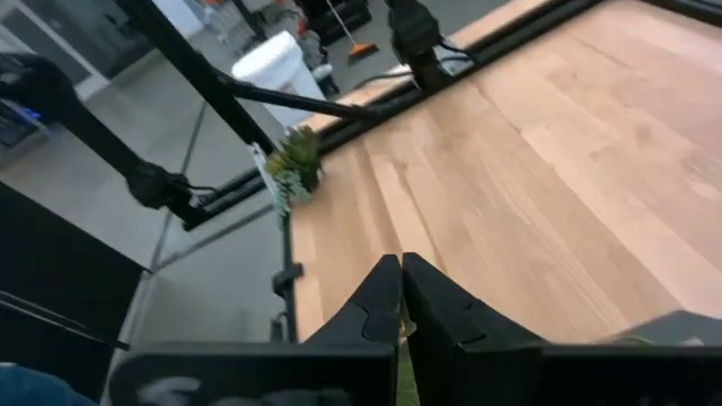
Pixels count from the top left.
Now determine: the spot at pixel (x=573, y=265) or the spot at pixel (x=163, y=279), which is farther from the camera?
A. the spot at pixel (x=573, y=265) B. the spot at pixel (x=163, y=279)
B

Estimate the distance from the camera to the spot at pixel (x=292, y=53).
A. 69 cm B. 124 cm C. 223 cm D. 38 cm
C

Estimate the camera's range to the spot at pixel (x=50, y=27).
A. 443 cm B. 223 cm
A

What is the distance between the camera and the spot at pixel (x=248, y=246)?
A. 155 cm B. 218 cm
B

How far off is the spot at pixel (x=89, y=166) from whoever took this picture?
A. 461 cm B. 243 cm C. 874 cm
A

Give me the range from the camera to the spot at pixel (x=104, y=35).
A. 220 cm B. 103 cm C. 468 cm
C

